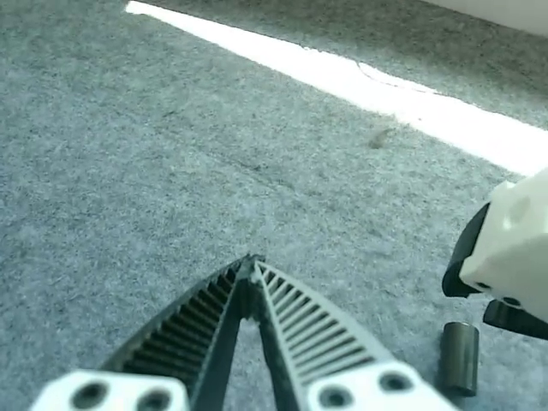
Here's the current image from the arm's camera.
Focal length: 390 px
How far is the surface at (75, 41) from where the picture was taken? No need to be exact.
The distance between the lens and the surface at (75, 41) is 35 centimeters.

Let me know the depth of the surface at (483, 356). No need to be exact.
As far as I can tell, the surface at (483, 356) is 21 centimeters from the camera.

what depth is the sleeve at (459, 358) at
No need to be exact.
The picture puts the sleeve at (459, 358) at a depth of 20 centimeters.

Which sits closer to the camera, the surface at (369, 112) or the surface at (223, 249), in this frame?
When the surface at (369, 112) and the surface at (223, 249) are compared by distance to the camera, the closer is the surface at (223, 249).

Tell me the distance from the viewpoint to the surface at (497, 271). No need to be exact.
The surface at (497, 271) is at a depth of 13 centimeters.

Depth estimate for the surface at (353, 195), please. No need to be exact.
The z-distance from the camera to the surface at (353, 195) is 27 centimeters.

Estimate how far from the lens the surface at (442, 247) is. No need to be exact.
From the lens, the surface at (442, 247) is about 25 centimeters away.

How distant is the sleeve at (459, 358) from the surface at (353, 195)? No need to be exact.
As the crow flies, the surface at (353, 195) to the sleeve at (459, 358) is 12 centimeters.

